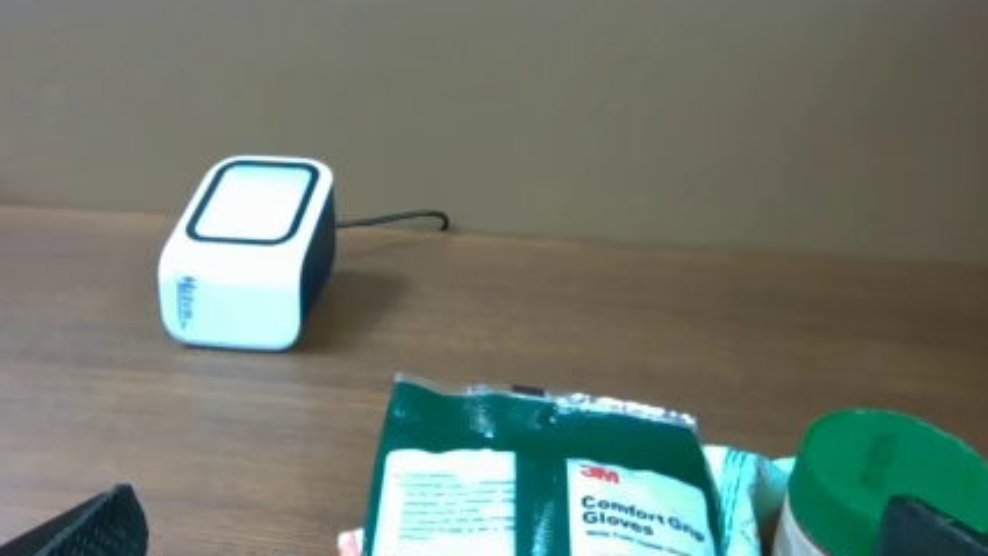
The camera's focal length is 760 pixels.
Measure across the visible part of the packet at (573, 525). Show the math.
Actual size ≈ 13.5 cm
Edge pixels: (368, 525), (721, 525)
Size in pixels = 721 - 368 = 353 px
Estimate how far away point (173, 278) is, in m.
0.455
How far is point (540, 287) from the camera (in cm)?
55.3
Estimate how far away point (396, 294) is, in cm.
53.8
